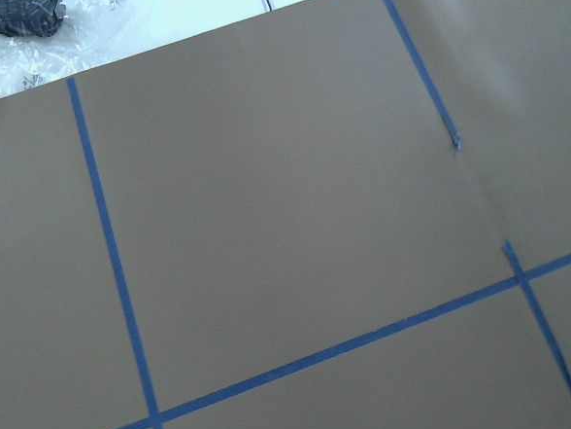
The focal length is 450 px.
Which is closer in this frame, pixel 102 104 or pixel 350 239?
pixel 350 239

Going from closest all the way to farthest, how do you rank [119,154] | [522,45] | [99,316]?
[99,316] → [119,154] → [522,45]

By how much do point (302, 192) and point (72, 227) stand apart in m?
0.25

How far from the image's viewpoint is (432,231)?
49.1cm

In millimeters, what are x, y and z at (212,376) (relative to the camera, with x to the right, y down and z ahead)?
(-73, 161, 448)

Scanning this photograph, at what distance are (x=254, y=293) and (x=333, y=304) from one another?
0.270 feet

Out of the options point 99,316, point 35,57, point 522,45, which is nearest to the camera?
point 99,316

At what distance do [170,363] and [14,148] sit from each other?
29.9 centimetres

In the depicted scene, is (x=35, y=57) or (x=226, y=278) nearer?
(x=226, y=278)

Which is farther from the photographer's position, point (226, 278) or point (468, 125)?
point (468, 125)

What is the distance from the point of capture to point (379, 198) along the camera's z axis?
0.50m

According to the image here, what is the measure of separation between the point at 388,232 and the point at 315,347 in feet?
0.47

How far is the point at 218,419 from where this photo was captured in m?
0.44

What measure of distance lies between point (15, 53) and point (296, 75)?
38.1 centimetres

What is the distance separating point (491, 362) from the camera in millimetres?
459

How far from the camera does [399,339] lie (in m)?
0.46

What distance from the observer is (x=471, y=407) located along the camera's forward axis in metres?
0.45

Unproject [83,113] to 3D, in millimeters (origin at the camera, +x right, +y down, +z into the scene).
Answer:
(-233, -117, 517)

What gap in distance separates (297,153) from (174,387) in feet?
0.91

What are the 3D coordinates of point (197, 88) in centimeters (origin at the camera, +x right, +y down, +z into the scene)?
(-10.3, -14.8, 52.7)

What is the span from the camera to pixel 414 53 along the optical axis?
54.5 centimetres

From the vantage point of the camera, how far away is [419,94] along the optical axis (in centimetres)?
53.1

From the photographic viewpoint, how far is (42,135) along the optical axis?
509mm
